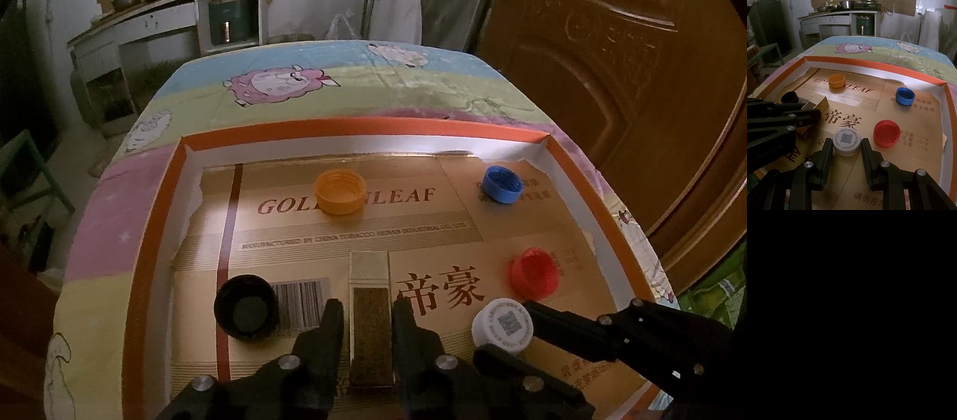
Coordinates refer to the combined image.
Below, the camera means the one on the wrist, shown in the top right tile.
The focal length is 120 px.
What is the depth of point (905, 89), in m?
0.169
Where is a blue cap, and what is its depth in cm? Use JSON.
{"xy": [905, 95], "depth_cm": 16.6}
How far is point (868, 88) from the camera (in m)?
0.194
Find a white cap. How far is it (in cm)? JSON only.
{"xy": [846, 141], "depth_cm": 11.7}
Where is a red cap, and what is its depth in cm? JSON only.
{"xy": [886, 133], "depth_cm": 12.5}
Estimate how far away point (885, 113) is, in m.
0.156
